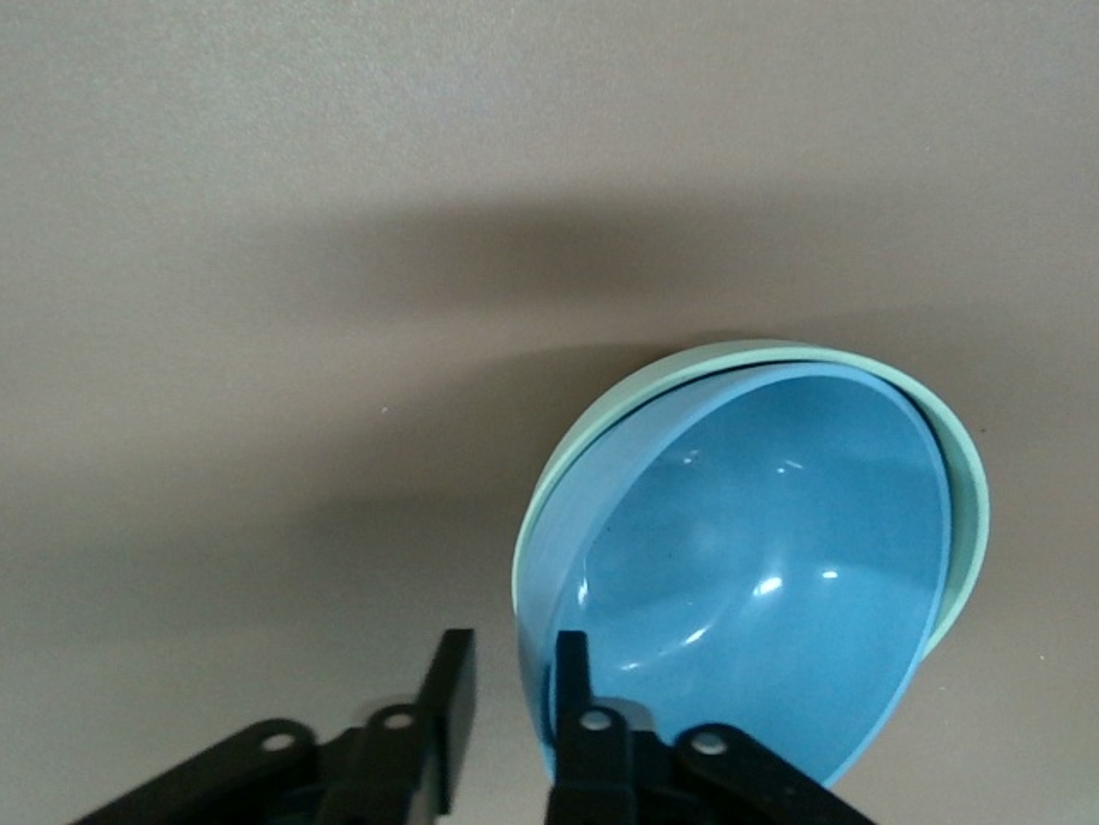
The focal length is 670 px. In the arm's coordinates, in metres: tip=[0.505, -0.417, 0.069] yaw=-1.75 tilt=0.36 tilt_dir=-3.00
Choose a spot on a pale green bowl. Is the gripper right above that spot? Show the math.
Pale green bowl: pixel (689, 365)
Spot straight below the gripper: (498, 506)
Offset right in the picture: about 0.058 m
Offset up in the picture: about 0.057 m
Picture right, in the arm's axes = (cos(yaw), sin(yaw)) = (cos(-1.75), sin(-1.75)) = (-0.178, -0.984)
Picture up, in the arm's axes = (-sin(yaw), cos(yaw)) = (0.984, -0.178)
Move = offset right * picture right + offset up * picture up = 0.058 * (-0.178, -0.984) + 0.057 * (0.984, -0.178) = (0.046, -0.067) m
Goal = tip + move = (0.505, -0.417) + (0.046, -0.067) = (0.551, -0.484) m
Length of the move = sqrt(0.046^2 + (-0.067)^2) = 0.081 m
Lined up (within 0.02 m)? 0.081 >= 0.02, so no
